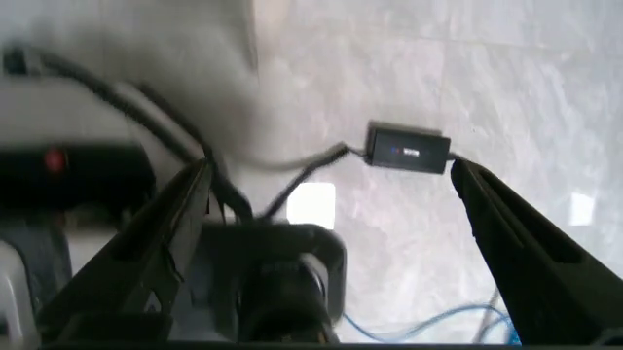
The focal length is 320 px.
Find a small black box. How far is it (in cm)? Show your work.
Location: (412, 151)
Endpoints: (368, 144), (448, 155)
Apparent size = √((448 − 368)² + (155 − 144)²) = 81 px
True size ≈ 21.5 cm
Distance = focal length × true size ÷ apparent size = 320 × 21.5 ÷ 81 = 84.9 cm
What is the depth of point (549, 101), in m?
0.91
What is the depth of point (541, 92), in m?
0.90
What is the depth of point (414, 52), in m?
0.81
